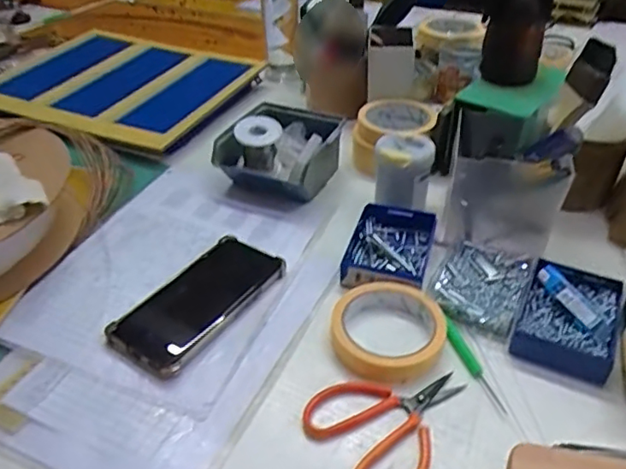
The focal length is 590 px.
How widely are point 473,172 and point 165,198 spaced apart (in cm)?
35.7

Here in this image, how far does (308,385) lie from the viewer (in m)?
0.470

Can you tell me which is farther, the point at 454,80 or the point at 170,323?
the point at 454,80

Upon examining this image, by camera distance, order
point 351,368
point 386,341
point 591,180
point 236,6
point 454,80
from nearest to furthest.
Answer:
point 351,368 → point 386,341 → point 591,180 → point 454,80 → point 236,6

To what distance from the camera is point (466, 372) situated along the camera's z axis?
1.573 ft

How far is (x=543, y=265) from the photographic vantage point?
0.551 m

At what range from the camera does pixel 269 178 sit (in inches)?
27.10

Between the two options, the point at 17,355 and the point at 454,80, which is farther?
the point at 454,80

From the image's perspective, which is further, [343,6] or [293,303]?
[343,6]

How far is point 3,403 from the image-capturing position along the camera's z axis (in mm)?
464

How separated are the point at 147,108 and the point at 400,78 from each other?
0.431 metres

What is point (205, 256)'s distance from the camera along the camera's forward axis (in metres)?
0.600

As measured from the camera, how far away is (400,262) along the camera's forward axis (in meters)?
0.587

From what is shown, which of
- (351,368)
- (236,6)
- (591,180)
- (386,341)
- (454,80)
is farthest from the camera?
(236,6)

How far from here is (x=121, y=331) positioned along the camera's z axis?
0.524 meters

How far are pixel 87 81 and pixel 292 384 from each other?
817 mm

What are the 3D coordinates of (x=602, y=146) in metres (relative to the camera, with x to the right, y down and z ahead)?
(0.309, -0.094, 0.625)

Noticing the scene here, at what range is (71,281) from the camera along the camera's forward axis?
585 mm

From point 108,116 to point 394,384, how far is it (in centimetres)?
60.2

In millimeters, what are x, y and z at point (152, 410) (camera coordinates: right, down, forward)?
(-126, 138, 459)

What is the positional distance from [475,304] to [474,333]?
2.8cm

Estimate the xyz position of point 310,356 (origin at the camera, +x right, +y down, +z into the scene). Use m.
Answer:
(-0.002, 0.103, 0.496)

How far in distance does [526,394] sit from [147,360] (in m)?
0.312
